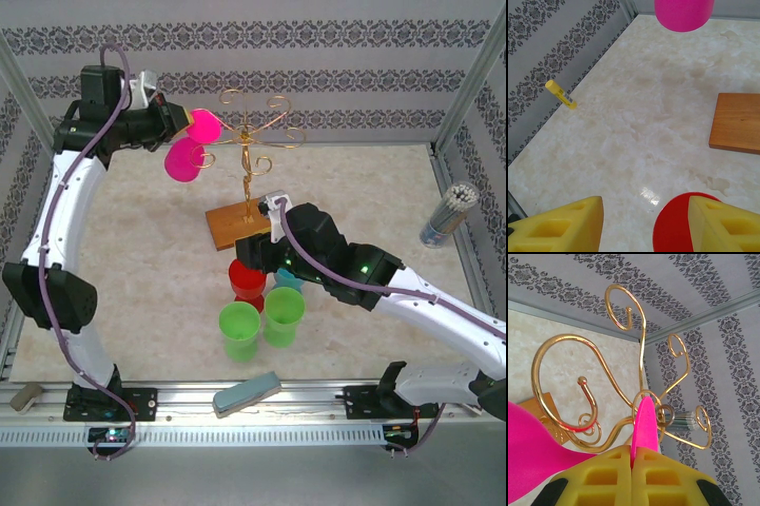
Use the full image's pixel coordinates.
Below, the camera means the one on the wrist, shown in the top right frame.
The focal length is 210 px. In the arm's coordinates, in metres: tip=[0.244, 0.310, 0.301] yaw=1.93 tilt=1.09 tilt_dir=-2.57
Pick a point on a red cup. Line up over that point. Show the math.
Red cup: pixel (681, 231)
Spot straight below the gripper: (714, 248)
Gap right in the image ~ -0.015 m
Gap up in the image ~ 0.007 m
Image right, in the arm's axes = (cos(yaw), sin(yaw)) = (cos(1.93), sin(1.93)) = (-0.352, 0.936)
Image up, in the arm's axes = (-sin(yaw), cos(yaw)) = (-0.936, -0.352)
Move = gap right * image right + gap up * image up = -0.015 * (-0.352, 0.936) + 0.007 * (-0.936, -0.352) = (-0.001, -0.017) m
Goal = tip + move = (0.244, 0.310) + (-0.001, -0.017) = (0.243, 0.293) m
Distance to move = sqrt((-0.001)**2 + (-0.017)**2) = 0.017 m
Lined up before the move (within 0.02 m)? 0.017 < 0.02, so yes
